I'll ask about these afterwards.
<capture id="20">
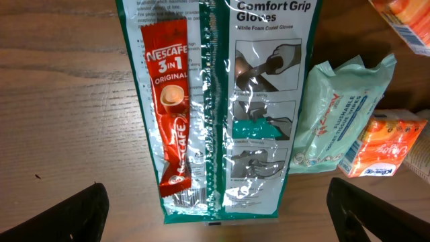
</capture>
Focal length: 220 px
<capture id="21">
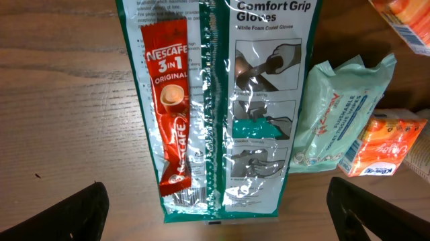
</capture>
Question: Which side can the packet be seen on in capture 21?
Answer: Right

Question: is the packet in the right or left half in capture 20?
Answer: Right

